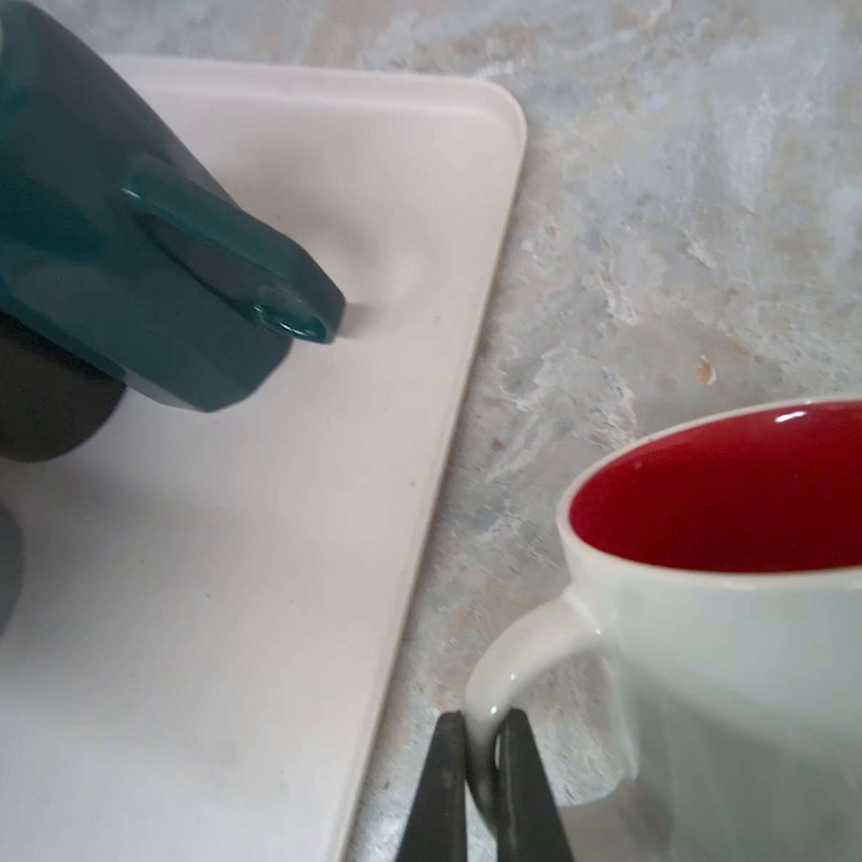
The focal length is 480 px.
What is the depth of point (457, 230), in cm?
23.1
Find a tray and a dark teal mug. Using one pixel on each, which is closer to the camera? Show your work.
Tray: pixel (161, 723), depth ≈ 18.6 cm
Dark teal mug: pixel (8, 154), depth ≈ 12.6 cm
Depths: 12.6 < 18.6
Answer: dark teal mug
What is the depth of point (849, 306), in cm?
19.8
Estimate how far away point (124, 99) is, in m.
0.15
